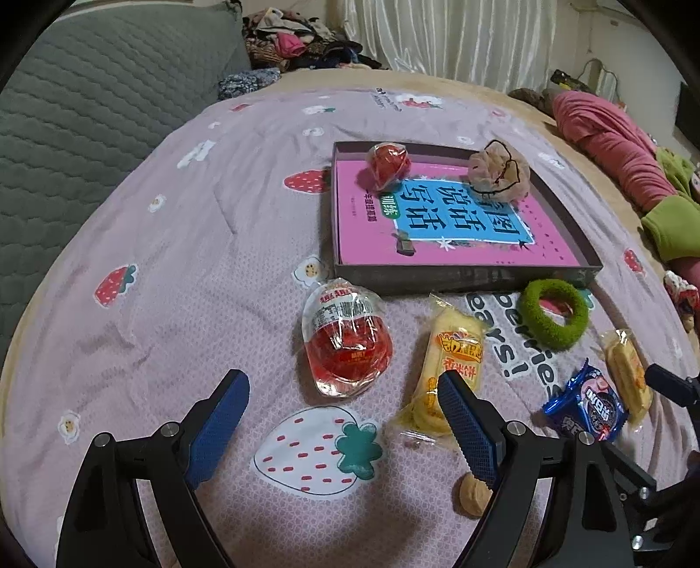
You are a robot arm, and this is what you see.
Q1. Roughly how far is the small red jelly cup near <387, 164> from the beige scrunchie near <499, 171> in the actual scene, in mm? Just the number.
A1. 155

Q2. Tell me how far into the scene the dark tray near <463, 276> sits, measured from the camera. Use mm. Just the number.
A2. 208

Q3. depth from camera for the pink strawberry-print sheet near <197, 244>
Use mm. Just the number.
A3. 245

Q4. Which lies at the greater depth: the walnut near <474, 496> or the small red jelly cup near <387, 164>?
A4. small red jelly cup

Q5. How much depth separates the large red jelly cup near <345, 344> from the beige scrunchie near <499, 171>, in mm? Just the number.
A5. 137

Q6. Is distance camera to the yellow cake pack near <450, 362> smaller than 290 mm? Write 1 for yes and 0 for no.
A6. 1

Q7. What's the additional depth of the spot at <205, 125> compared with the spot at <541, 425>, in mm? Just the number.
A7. 319

